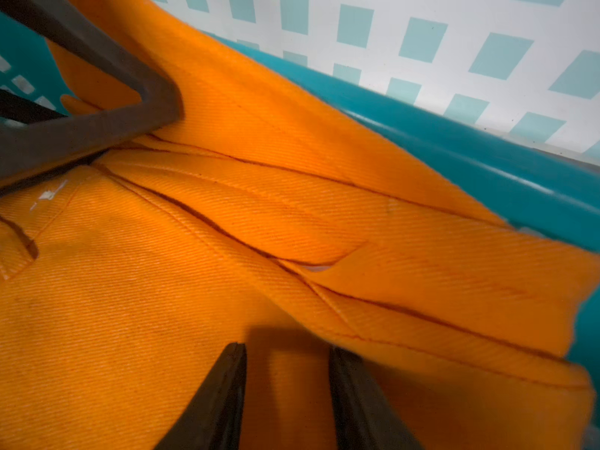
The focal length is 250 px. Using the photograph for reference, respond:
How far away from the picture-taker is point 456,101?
256 millimetres

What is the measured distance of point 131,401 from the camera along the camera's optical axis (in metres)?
0.091

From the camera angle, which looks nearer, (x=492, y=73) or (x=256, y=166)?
(x=256, y=166)

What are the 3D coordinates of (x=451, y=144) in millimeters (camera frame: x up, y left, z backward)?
(27, -54, -92)

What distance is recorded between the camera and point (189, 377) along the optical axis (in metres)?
0.097

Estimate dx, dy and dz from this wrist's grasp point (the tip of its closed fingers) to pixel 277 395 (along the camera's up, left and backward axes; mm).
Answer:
(-10, 5, 2)

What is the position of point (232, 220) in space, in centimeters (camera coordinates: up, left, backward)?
(0.2, 2.9, -10.5)

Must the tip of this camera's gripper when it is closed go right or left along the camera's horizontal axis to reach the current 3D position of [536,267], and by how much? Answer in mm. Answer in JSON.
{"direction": "right", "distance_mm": 80}

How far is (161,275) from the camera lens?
0.357ft

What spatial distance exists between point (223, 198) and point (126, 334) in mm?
64

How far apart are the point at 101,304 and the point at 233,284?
5.5 cm

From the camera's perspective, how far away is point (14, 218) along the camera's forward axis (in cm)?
11.5

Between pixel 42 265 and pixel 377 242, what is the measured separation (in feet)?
0.478

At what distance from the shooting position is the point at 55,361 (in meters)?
0.093

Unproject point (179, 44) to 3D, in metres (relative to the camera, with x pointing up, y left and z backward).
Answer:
(0.068, 0.049, -0.099)

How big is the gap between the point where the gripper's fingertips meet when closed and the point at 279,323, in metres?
0.015

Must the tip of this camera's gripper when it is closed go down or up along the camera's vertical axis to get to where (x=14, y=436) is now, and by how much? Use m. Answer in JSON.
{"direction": "down", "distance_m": 0.019}

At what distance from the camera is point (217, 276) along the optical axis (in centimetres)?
10.9

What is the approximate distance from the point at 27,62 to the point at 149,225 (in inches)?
5.82

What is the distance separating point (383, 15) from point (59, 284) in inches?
11.46

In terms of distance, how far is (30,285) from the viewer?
104 millimetres

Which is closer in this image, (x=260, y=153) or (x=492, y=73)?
(x=260, y=153)

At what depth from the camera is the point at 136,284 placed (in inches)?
4.19

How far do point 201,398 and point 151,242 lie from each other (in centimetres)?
7.3

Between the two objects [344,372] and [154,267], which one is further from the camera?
[154,267]

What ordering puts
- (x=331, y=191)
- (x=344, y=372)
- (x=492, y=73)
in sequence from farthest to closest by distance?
(x=492, y=73), (x=331, y=191), (x=344, y=372)

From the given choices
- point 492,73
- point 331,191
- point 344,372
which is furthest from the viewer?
point 492,73
